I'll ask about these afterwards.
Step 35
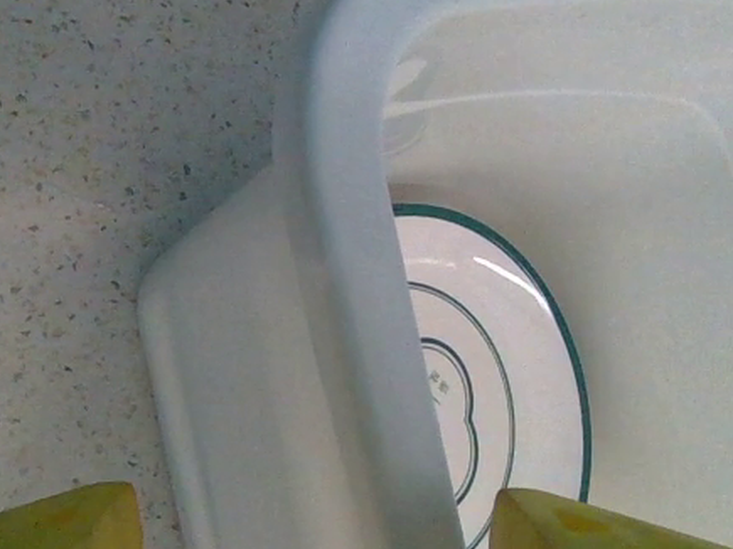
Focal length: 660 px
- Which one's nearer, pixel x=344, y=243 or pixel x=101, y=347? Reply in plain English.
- Checking pixel x=344, y=243 against pixel x=101, y=347, the one with less depth is pixel x=344, y=243.
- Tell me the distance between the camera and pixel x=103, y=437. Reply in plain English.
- The camera depth at pixel x=103, y=437 is 23.3cm.
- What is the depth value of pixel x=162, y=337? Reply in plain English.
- The camera sees pixel x=162, y=337 at a depth of 22.1cm.
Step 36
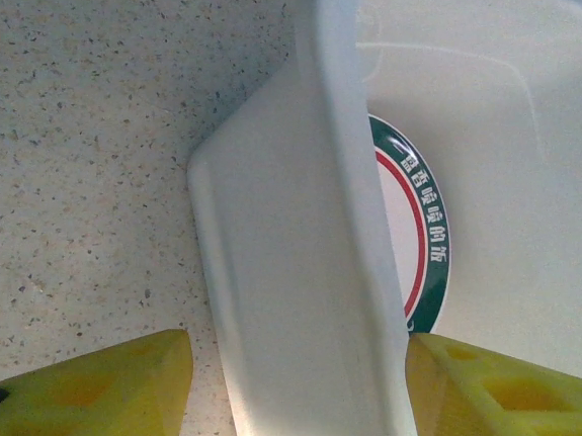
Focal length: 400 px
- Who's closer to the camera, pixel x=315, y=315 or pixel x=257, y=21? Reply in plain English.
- Between pixel x=257, y=21 and pixel x=315, y=315, the nearer to the camera turns out to be pixel x=315, y=315.
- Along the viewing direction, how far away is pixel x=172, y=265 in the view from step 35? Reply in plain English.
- The camera is separated from pixel x=172, y=265 in the view from step 35 by 21.1cm.
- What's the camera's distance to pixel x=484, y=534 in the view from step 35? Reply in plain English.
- Pixel x=484, y=534 in the view from step 35 is at a depth of 27.5cm.
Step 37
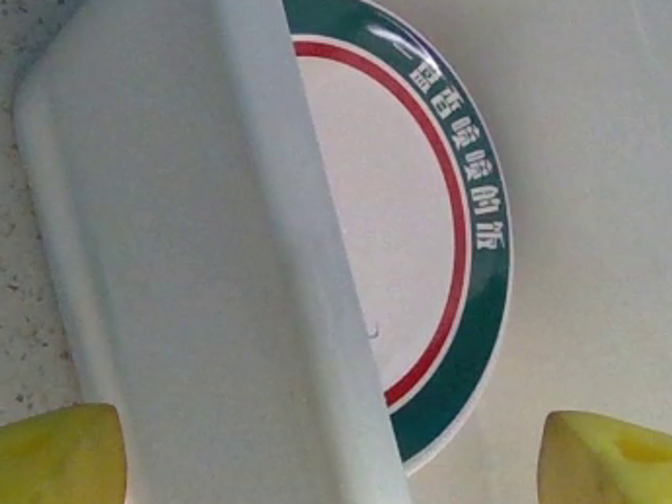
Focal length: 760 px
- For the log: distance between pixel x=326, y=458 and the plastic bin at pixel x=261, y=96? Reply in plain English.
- Pixel x=326, y=458 and the plastic bin at pixel x=261, y=96 sit about 5.6cm from each other.
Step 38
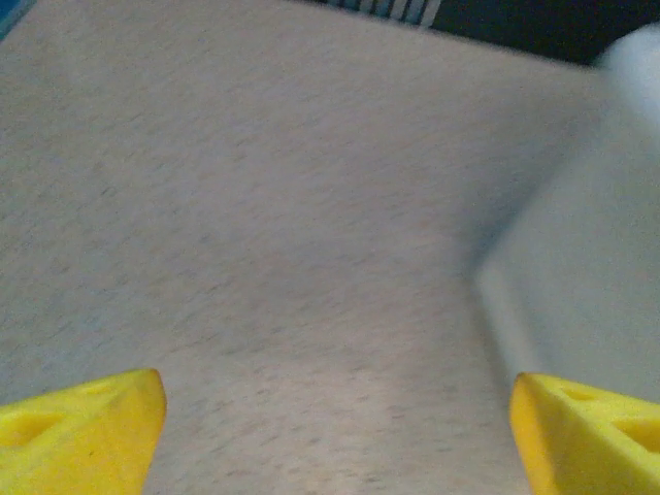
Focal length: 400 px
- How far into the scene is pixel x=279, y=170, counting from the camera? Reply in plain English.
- The distance from the camera to pixel x=279, y=170 is 32.6cm.
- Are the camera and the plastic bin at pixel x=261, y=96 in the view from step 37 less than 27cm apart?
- Yes.
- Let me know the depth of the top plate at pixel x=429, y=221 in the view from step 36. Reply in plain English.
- The camera is separated from the top plate at pixel x=429, y=221 in the view from step 36 by 30.3cm.
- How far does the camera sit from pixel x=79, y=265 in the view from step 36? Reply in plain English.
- Relative to the camera, pixel x=79, y=265 in the view from step 36 sits at a depth of 22.0cm.
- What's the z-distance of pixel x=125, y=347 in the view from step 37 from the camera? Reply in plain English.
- Along the camera's viewing axis, pixel x=125, y=347 in the view from step 37 is 21.7cm out.
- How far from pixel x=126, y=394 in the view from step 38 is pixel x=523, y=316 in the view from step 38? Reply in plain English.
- As the crow flies, pixel x=523, y=316 in the view from step 38 to pixel x=126, y=394 in the view from step 38 is 22.6cm.
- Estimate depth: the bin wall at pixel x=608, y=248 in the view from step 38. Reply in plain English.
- The estimated depth of the bin wall at pixel x=608, y=248 in the view from step 38 from the camera is 17.8cm.
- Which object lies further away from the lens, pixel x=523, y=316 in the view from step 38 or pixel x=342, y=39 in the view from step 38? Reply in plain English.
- Out of pixel x=523, y=316 in the view from step 38 and pixel x=342, y=39 in the view from step 38, the one further from the camera is pixel x=342, y=39 in the view from step 38.
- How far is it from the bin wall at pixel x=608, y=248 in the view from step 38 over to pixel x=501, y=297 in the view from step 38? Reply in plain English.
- In the real scene, the bin wall at pixel x=608, y=248 in the view from step 38 and pixel x=501, y=297 in the view from step 38 are separated by 9.1cm, point to point.
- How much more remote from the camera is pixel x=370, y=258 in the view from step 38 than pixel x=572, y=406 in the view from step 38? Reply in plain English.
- The range offset of pixel x=370, y=258 in the view from step 38 beyond pixel x=572, y=406 in the view from step 38 is 22.9cm.
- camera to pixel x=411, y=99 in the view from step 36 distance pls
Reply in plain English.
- The distance between the lens and pixel x=411, y=99 in the view from step 36 is 26.9cm.
